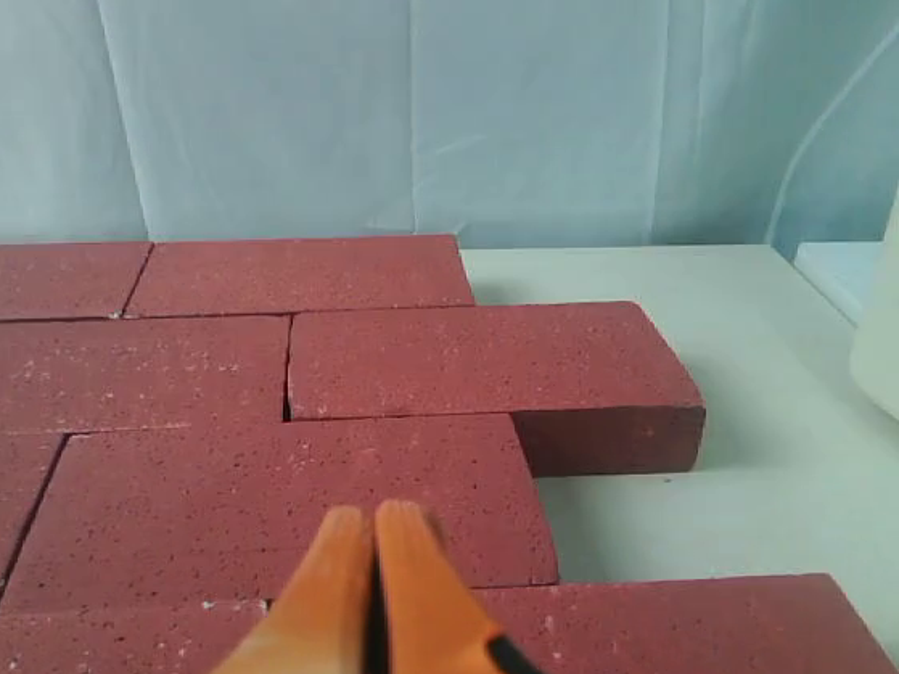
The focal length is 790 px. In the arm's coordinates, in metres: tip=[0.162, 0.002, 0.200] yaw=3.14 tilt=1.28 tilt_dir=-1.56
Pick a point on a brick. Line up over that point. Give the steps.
Brick: pixel (600, 398)
Spot straight below the gripper: below the picture
Gap right in the picture ≈ 0.118 m
Gap up in the picture ≈ 0.261 m
Picture right, in the arm's axes = (cos(yaw), sin(yaw)) = (cos(3.14), sin(3.14)) = (-1.000, 0.002)
Picture up, in the arm's axes = (-sin(yaw), cos(yaw)) = (-0.002, -1.000)
Move = gap right × picture right + gap up × picture up = 0.118 × (-1.000, 0.002) + 0.261 × (-0.002, -1.000) = (-0.119, -0.261) m
Goal = tip + move = (0.162, 0.002) + (-0.119, -0.261) = (0.043, -0.259) m
Distance to move = √((-0.119)² + (-0.261)²) = 0.287 m
Lined up already (within 0.02 m)? 0.287 ≥ 0.02, so no
